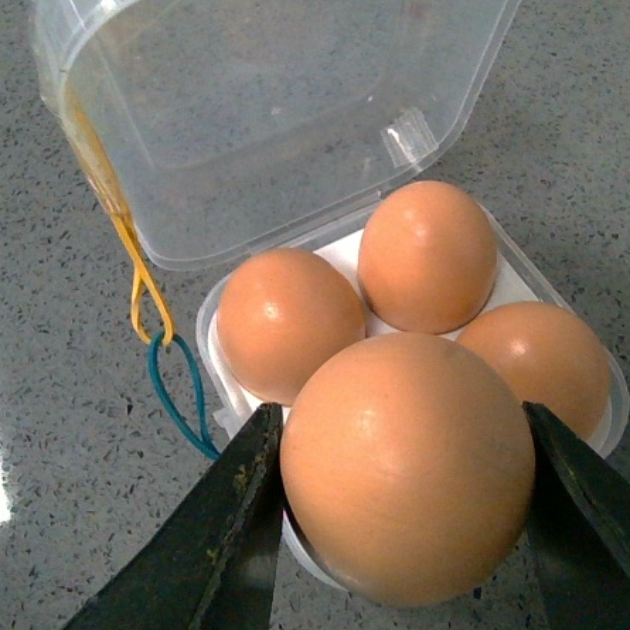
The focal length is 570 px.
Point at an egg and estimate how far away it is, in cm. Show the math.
Location: (408, 442)
Endpoints: (349, 347), (470, 589)
Size in the image = √((470 - 349)² + (589 - 347)²) = 271 px
Real size ≈ 3.9 cm
Distance = focal length × real size / size in the image = 570 × 3.9 / 271 = 8.2 cm
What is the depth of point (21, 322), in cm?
20.6
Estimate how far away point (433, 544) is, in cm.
7.5
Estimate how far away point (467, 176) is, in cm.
23.5
